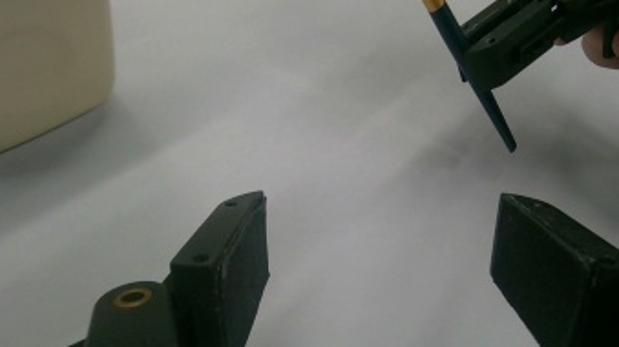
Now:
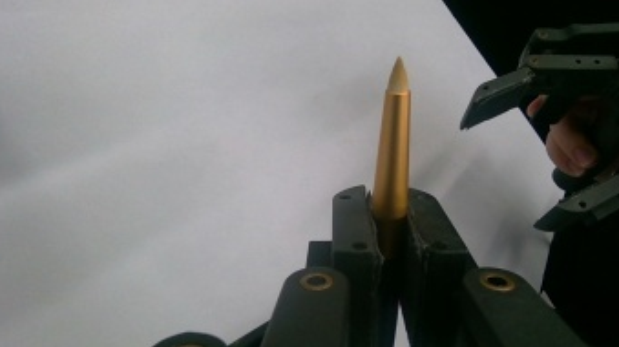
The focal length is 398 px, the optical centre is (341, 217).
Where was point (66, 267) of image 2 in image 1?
[193, 211]
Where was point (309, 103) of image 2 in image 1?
[364, 66]
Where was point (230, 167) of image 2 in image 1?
[304, 127]
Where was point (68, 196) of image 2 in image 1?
[186, 162]
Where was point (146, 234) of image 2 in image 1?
[246, 184]
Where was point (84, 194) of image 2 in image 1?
[197, 159]
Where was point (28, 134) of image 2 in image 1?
[152, 123]
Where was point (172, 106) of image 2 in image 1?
[250, 88]
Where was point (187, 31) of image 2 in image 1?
[251, 29]
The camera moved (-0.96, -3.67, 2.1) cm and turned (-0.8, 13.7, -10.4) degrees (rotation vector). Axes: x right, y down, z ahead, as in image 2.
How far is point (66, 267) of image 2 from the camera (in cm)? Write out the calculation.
In image 1: (193, 211)
Lens distortion: small
Corrected for the turn = (193, 211) rotated by (0.8, -13.7, 10.4) degrees = (77, 165)
Parallax in y = 165 - 267 = -102 px
Pixels from centre = 165 - 217 = -52 px
Depth = (focal length * move down - pixels from centre * move ahead) / parallax = (398 * (-3.67) - (-52) * 2.1) / (-102) = (-1460.66 - (-109.2)) / (-102) = -1351.46 / (-102) = 13.2 cm
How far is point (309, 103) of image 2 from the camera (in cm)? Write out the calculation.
In image 1: (364, 66)
Lens distortion: small
Corrected for the turn = (364, 66) rotated by (0.8, -13.7, 10.4) degrees = (296, 57)
Parallax in y = 57 - 103 = -46 px
Pixels from centre = 57 - 217 = -160 px
Depth = (focal length * move down - pixels from centre * move ahead) / parallax = (398 * (-3.67) - (-160) * 2.1) / (-46) = (-1460.66 - (-336)) / (-46) = -1124.66 / (-46) = 24.4 cm
